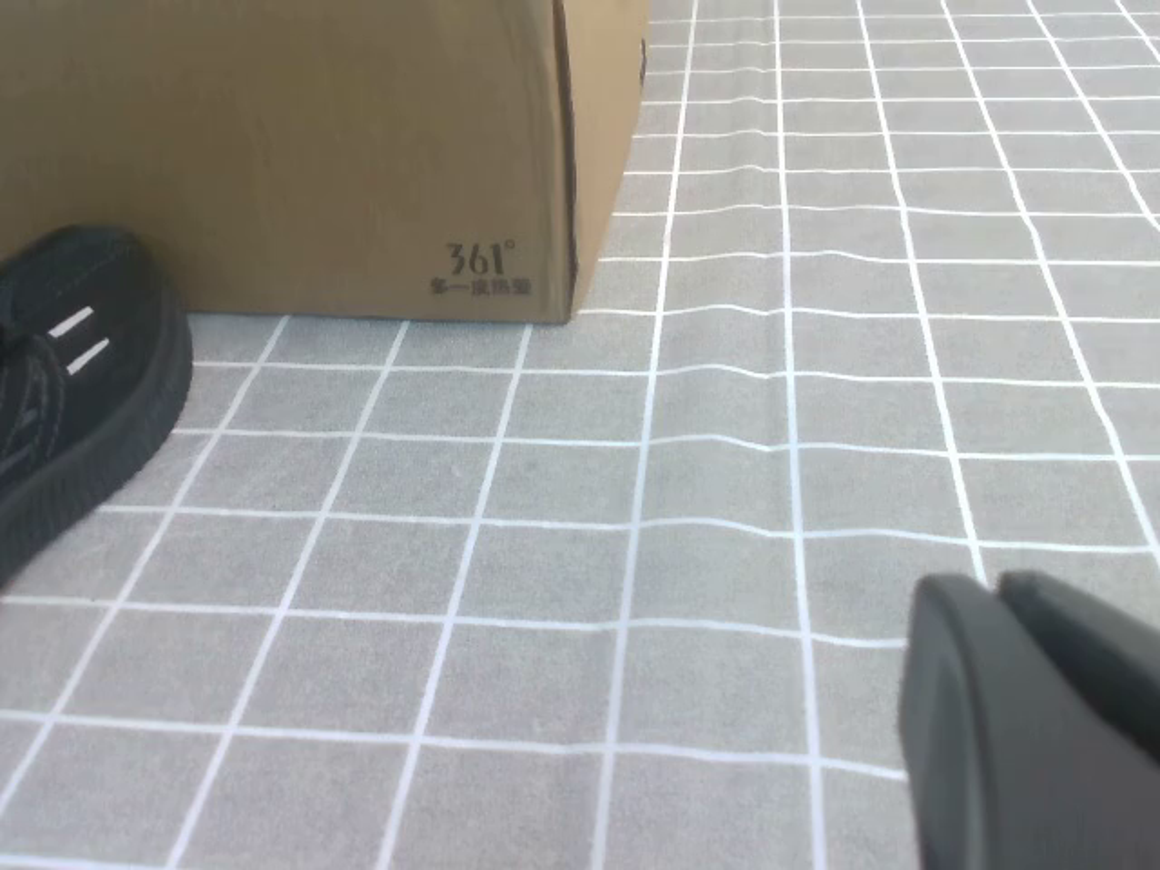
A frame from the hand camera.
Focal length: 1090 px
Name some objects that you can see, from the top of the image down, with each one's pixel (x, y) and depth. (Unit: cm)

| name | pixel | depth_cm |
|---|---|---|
| brown cardboard box | [397, 158] | 36.6 |
| black shoe | [96, 354] | 35.2 |

